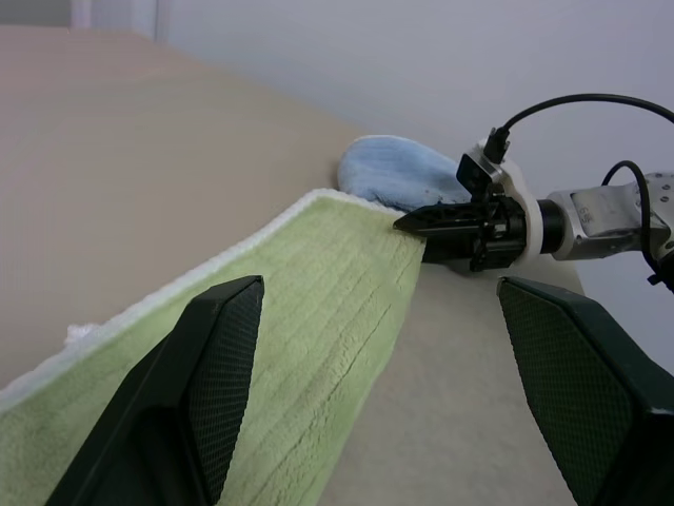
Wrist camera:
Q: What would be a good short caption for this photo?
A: Robot gripper holding a green towel's corner
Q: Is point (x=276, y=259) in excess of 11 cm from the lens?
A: yes
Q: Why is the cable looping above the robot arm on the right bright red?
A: It isn't red; that cable is black.
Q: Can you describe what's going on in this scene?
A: A light green cloth with a white edge is stretched out over a beige surface, and a black robotic gripper at the right is at its far corner. A fuzzy light blue item lies behind that gripper, with a pale wall beyond. Two black textured fingers of the camera's own gripper frame the view at the bottom.
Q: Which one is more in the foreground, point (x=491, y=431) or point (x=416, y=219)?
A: point (x=491, y=431)
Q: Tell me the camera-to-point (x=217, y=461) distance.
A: approximately 7.1 cm
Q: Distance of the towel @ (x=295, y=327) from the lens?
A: approximately 22.3 cm
